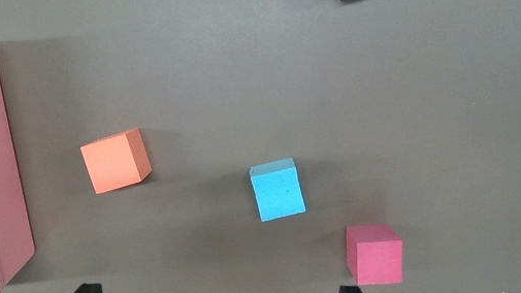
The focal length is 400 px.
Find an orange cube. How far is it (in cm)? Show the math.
Position in the image: (117, 162)
Opposite edges: (88, 170), (145, 152)
Apparent size = √((145 − 88)² + (170 − 152)²) = 60 px
Actual size ≈ 7.4 cm
Depth = focal length × actual size ÷ apparent size = 400 × 7.4 ÷ 60 = 49.3 cm
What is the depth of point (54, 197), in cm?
56.0
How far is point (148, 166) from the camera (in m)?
0.54
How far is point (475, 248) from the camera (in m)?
0.57
